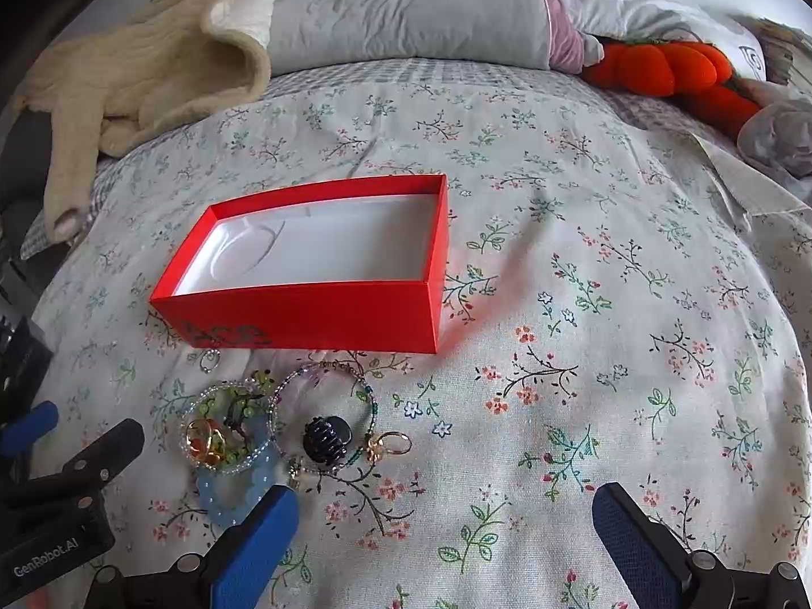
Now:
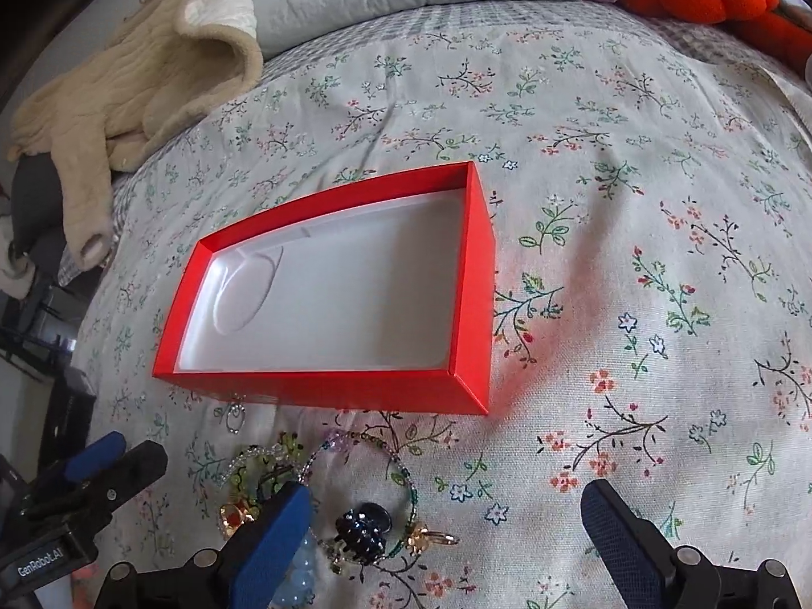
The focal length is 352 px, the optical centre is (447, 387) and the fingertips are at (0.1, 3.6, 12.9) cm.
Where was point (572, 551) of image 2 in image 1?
[507, 463]
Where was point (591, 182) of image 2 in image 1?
[526, 210]
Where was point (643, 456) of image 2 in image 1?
[559, 390]
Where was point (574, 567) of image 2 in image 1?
[510, 478]
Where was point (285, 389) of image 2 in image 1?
[274, 321]
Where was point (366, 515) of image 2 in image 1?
[331, 425]
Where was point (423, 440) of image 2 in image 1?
[384, 367]
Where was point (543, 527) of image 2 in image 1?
[481, 440]
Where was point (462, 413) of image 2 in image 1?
[416, 352]
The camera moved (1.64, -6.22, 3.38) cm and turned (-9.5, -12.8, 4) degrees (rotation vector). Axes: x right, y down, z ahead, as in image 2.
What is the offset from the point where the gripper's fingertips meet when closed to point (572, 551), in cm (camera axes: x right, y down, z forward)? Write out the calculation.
Same point in image 1: (507, 463)
Lens distortion: too large to triangulate
Depth ≈ 12.7 cm
Right of the camera ≈ 5.2 cm
Down from the camera ≈ 6.8 cm
Offset = (right, down, depth) - fingertips = (5.2, 6.8, 12.7) - (0.1, 3.6, 12.9) = (5.1, 3.2, -0.2) cm
Is that point where the fingertips would close? no
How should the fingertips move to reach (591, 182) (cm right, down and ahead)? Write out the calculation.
Same point in image 1: (526, 210)
Lens distortion: too large to triangulate
Depth ≈ 17.1 cm
Right of the camera ≈ 8.6 cm
Down from the camera ≈ -12.3 cm
Offset = (right, down, depth) - fingertips = (8.6, -12.3, 17.1) - (0.1, 3.6, 12.9) = (8.5, -15.9, 4.2) cm
Is that point where the fingertips would close? no
